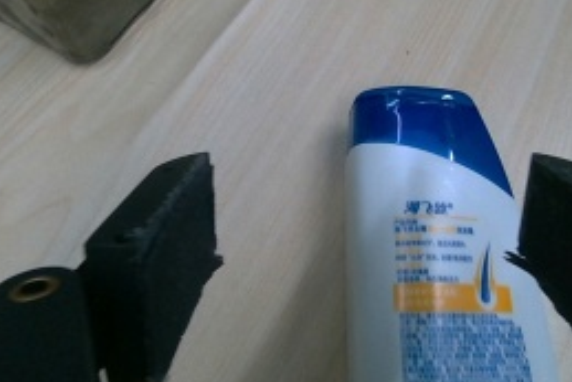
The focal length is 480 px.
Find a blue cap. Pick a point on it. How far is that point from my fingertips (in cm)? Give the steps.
Where the fingertips would meet: at (367, 184), depth ≈ 11.4 cm
Blue cap: at (414, 115), depth ≈ 15.2 cm
Ahead = object depth − fingertip depth = 15.2 − 11.4 = 3.8 cm
Right of the fingertips ≈ 1.8 cm
Down from the fingertips ≈ -1.9 cm
Straight-line distance = √(ahead² + right² + down²) = √(3.8² + 1.8² + (-1.9)²) = 4.6 cm
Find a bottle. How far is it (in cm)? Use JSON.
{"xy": [451, 356], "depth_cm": 12.4}
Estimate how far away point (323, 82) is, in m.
0.195
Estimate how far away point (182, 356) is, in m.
0.152
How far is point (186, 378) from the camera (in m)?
0.150
